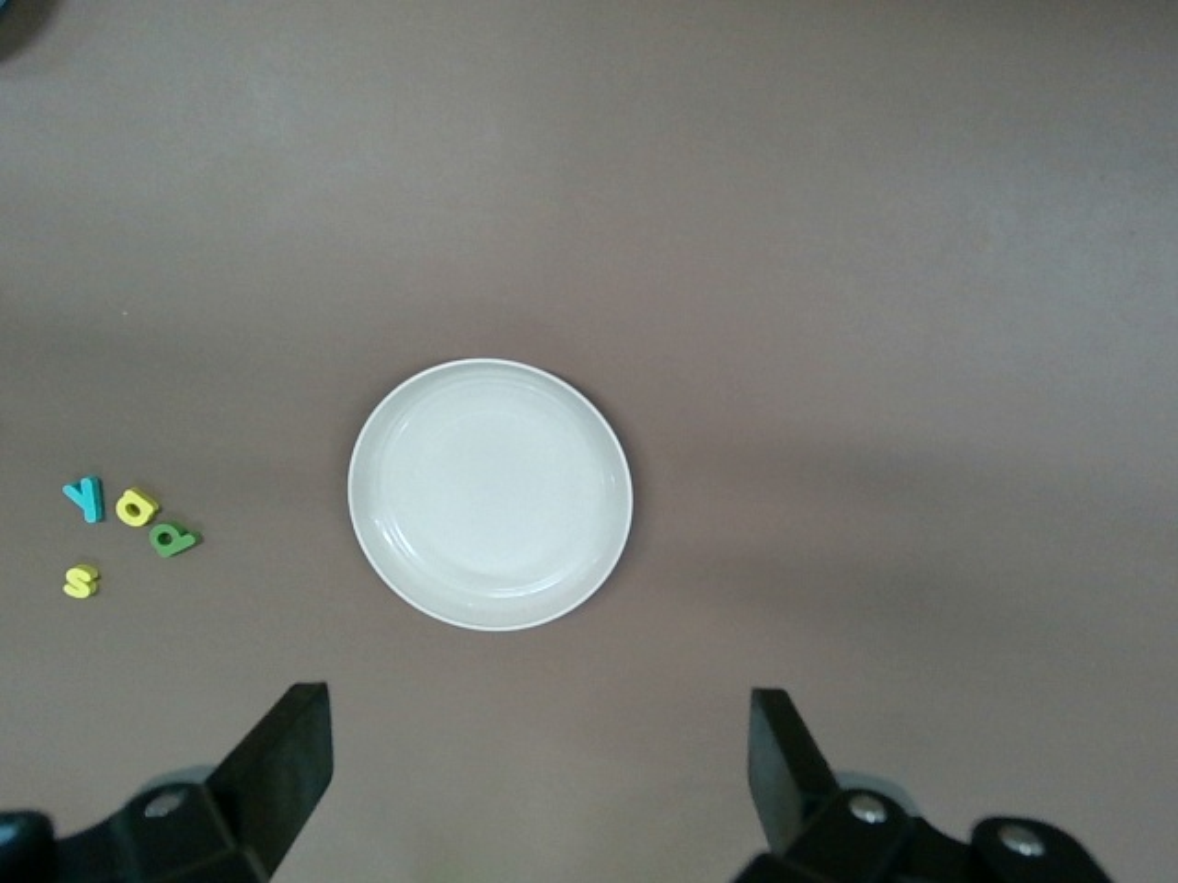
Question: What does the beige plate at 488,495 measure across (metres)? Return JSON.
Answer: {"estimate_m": 0.20}

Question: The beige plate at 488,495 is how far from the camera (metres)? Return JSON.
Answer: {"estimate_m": 0.52}

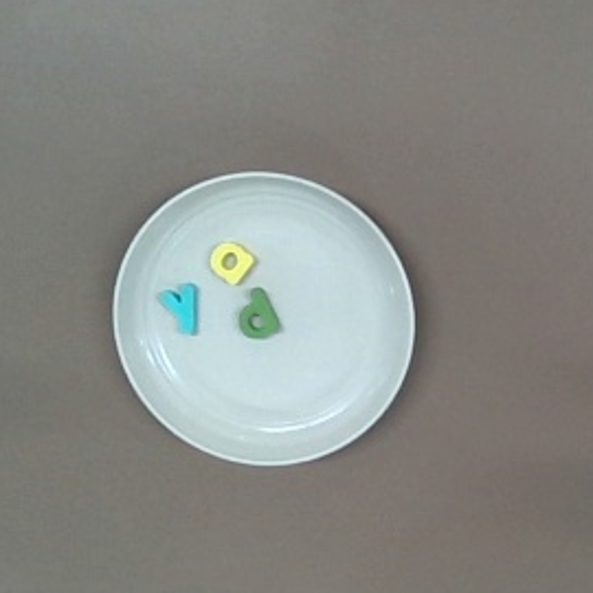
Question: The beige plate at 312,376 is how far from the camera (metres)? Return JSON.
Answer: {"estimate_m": 0.59}

